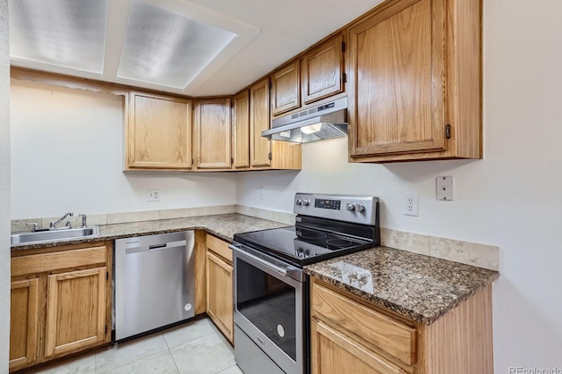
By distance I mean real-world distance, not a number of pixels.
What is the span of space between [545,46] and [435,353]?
1.19 meters

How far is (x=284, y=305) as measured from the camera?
1392 mm

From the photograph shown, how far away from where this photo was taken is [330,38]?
62.0 inches

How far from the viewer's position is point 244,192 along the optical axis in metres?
3.07

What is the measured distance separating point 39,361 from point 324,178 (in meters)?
2.28

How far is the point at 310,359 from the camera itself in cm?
125

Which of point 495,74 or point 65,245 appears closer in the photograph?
point 495,74

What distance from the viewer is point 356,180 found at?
1.76 m

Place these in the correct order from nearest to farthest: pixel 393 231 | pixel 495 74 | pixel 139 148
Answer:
1. pixel 495 74
2. pixel 393 231
3. pixel 139 148

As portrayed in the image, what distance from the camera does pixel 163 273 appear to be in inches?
85.7

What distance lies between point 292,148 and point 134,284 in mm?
1631

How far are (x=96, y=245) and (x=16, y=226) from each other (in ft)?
2.46

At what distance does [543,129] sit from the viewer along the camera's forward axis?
103 centimetres

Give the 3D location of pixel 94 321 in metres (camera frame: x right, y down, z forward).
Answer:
(-1.35, 0.97, 1.93)

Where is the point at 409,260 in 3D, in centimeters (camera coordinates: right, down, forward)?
(62, 36, 130)

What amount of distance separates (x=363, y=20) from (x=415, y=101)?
1.83ft

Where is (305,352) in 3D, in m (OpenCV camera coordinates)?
(0.11, 0.77, 1.25)

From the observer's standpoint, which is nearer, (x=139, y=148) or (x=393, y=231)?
(x=393, y=231)

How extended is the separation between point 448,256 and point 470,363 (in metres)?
0.44

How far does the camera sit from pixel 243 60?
189 centimetres

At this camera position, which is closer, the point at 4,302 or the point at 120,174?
the point at 4,302

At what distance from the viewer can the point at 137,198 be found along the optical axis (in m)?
2.62

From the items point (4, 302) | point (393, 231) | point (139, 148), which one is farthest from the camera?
point (139, 148)
